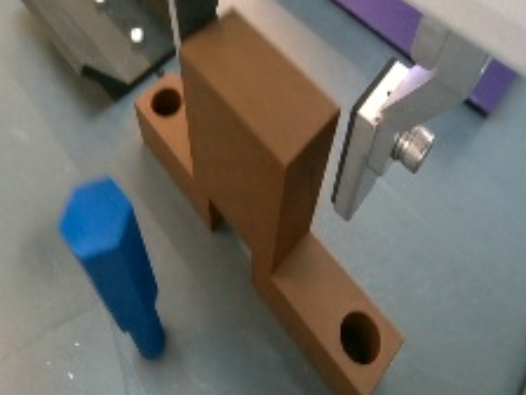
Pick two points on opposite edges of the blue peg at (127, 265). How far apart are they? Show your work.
Physical size ≈ 2.1 cm
Edges: (94, 285), (147, 254)
Apparent size = √((147 − 94)² + (285 − 254)²) = 61 px
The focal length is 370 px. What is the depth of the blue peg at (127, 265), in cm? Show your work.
Depth = focal length × physical size ÷ apparent size = 370 × 2.1 ÷ 61 = 12.7 cm
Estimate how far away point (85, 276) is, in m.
0.210
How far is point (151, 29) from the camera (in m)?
0.290
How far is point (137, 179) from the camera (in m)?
0.239
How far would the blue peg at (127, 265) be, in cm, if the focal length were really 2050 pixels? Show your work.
Depth = focal length × physical size ÷ apparent size = 2050 × 2.1 ÷ 61 = 70.6 cm
